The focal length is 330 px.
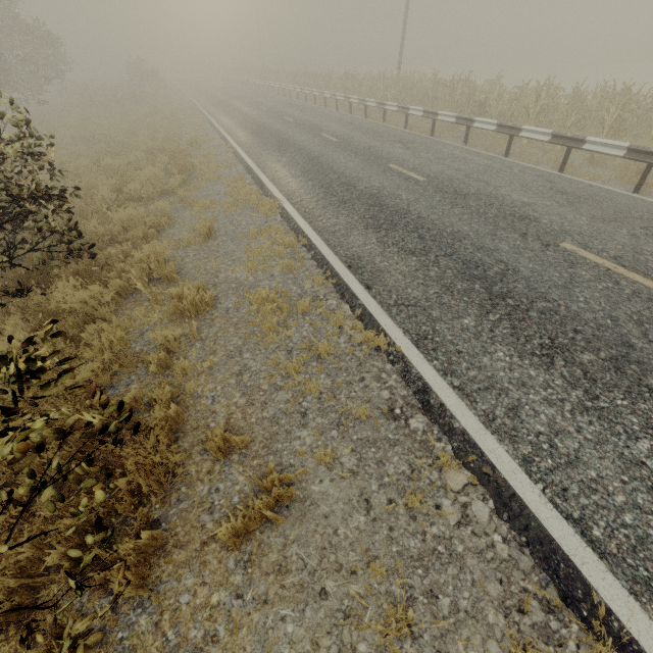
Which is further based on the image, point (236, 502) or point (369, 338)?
point (369, 338)

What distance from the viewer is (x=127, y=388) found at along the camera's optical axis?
13.0ft

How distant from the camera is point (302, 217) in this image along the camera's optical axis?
7285 mm

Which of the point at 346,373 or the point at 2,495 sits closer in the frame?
the point at 2,495

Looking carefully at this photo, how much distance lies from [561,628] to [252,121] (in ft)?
68.9

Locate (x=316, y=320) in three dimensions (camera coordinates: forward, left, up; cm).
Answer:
(473, 14, 8)

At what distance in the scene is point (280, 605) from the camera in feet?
7.57

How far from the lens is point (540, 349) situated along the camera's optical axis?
12.3 ft

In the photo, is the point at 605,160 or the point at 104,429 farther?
the point at 605,160

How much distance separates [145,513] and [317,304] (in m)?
3.20

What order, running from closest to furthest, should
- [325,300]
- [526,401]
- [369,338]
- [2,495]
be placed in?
[2,495] → [526,401] → [369,338] → [325,300]

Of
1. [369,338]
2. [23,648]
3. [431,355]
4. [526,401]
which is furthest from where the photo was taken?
[369,338]

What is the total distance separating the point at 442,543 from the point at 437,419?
43.0 inches

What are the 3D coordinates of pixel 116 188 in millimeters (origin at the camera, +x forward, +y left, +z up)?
(9422, 6051, 3990)

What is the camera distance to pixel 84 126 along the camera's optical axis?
19328 mm

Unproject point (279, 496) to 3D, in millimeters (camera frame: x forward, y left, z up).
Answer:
(2758, 401, -1435)

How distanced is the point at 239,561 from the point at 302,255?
485 centimetres

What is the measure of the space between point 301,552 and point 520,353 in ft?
10.1

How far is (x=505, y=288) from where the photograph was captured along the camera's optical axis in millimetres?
4684

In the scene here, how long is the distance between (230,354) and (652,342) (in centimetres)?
500

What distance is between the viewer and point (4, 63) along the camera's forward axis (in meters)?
21.0

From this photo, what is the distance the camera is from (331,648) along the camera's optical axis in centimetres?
213

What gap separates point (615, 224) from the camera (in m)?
6.03
